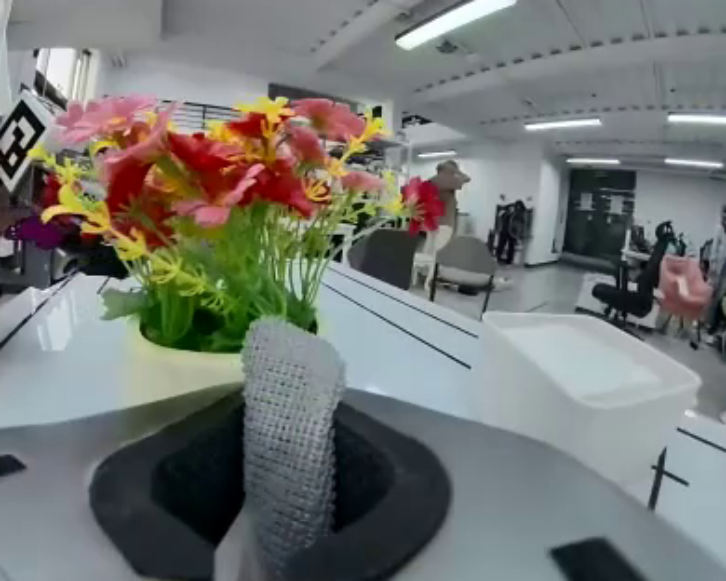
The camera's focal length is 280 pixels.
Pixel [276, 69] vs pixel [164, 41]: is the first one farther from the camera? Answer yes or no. yes
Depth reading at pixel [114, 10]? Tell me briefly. Looks like 3.9ft.
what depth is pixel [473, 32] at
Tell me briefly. Roughly 7.7ft.
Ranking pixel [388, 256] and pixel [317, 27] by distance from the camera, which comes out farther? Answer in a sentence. Pixel [317, 27] is deeper.
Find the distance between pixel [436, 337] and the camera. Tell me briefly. 1.2ft from the camera.
